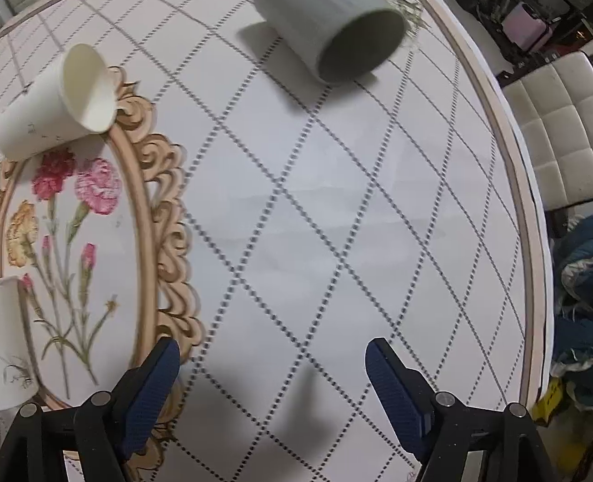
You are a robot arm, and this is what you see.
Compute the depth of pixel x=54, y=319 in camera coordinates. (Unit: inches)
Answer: about 5.5 inches
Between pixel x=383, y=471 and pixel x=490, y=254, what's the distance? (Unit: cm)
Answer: about 21.0 centimetres
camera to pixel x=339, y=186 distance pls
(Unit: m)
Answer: about 0.189 metres
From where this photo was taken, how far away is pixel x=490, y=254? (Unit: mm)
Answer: about 209 millimetres
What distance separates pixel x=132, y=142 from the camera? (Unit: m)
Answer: about 0.168 metres
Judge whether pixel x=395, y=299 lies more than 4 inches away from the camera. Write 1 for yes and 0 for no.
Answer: 1
